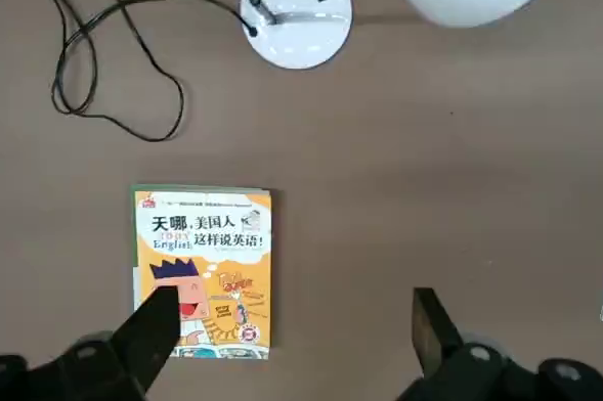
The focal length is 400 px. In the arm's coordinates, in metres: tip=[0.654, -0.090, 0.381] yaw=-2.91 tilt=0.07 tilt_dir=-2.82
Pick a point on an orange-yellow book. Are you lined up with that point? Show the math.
Orange-yellow book: pixel (202, 237)
Spot straight below the gripper: (298, 167)
Error right in the picture ~ -0.128 m
Error up in the picture ~ -0.088 m
Picture right, in the arm's axes = (cos(yaw), sin(yaw)) = (cos(-2.91), sin(-2.91)) = (-0.973, -0.230)
Picture up, in the arm's axes = (-sin(yaw), cos(yaw)) = (0.230, -0.973)
Move = error right * picture right + error up * picture up = -0.128 * (-0.973, -0.230) + (-0.088) * (0.230, -0.973) = (0.104, 0.115) m
New position = tip + move = (0.654, -0.090) + (0.104, 0.115) = (0.758, 0.025) m
Distance to move = sqrt(0.104**2 + 0.115**2) = 0.155 m
Lined up (within 0.02 m)? 0.155 >= 0.02, so no
